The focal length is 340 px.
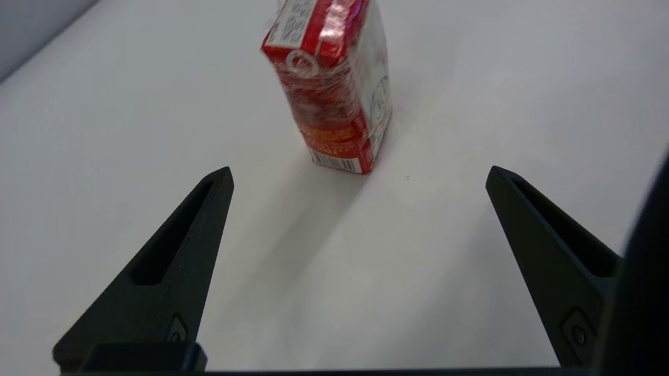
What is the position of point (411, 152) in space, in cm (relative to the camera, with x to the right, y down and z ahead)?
(3.9, -2.2, 18.5)

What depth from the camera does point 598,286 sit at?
0.233 ft

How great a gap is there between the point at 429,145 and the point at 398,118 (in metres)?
0.025

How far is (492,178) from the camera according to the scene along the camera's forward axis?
12.0cm

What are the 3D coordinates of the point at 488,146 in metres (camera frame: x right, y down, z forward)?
(0.079, -0.025, 0.179)

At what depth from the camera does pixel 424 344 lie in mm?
148

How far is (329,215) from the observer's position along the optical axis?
179 millimetres

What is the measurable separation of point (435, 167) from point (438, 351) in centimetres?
8.9

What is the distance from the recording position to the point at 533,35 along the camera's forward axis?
201 millimetres

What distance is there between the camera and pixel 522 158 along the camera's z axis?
0.173m

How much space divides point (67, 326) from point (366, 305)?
0.160m

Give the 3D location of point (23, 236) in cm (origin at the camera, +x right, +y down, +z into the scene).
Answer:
(-19.4, 2.7, 20.5)

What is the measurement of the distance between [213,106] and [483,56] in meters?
0.172

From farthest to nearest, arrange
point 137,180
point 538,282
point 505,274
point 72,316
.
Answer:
point 137,180
point 72,316
point 505,274
point 538,282

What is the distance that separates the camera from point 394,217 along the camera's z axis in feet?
0.565

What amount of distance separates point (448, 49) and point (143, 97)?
8.13 inches

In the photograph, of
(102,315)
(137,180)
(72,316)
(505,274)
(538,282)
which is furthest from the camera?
(137,180)

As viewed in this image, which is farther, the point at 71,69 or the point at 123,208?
the point at 71,69

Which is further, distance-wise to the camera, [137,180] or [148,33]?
[148,33]

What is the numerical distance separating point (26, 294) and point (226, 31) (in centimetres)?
20.7

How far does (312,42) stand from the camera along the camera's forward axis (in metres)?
0.113

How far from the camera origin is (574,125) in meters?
0.175

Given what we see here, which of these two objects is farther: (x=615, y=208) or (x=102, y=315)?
(x=615, y=208)
